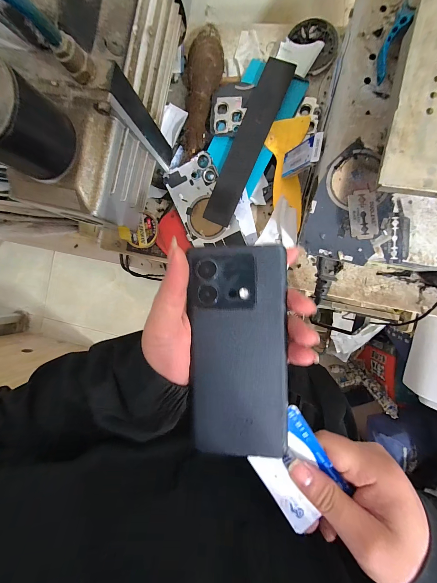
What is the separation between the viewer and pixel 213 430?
0.198 metres

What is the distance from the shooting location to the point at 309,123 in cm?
28.0

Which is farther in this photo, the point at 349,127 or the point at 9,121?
the point at 349,127

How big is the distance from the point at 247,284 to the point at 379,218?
13.4 centimetres

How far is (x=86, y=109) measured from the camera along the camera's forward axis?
186mm

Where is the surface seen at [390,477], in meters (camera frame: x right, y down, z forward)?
(0.120, 0.129, 0.172)

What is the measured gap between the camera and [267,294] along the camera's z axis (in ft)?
0.603

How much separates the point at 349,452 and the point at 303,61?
39.6 centimetres

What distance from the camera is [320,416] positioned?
28.9 cm

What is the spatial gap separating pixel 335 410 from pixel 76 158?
370 millimetres

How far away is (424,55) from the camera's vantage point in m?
0.160

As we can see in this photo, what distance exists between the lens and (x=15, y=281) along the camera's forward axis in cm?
153.0

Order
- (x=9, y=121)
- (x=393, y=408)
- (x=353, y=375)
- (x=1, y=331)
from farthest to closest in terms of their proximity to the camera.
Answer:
(x=1, y=331)
(x=353, y=375)
(x=393, y=408)
(x=9, y=121)

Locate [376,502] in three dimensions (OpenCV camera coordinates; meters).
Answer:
(0.108, 0.144, 0.169)

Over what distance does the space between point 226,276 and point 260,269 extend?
0.084 feet

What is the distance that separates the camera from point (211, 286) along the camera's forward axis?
18.6 centimetres

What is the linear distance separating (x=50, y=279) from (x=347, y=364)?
171.1cm

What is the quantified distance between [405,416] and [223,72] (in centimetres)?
107.2

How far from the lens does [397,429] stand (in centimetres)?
81.4

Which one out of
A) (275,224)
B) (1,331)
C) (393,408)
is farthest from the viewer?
(1,331)

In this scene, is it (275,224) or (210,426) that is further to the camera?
(275,224)

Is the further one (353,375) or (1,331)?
(1,331)

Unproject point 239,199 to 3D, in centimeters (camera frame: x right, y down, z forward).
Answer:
(2.6, -11.0, 29.5)
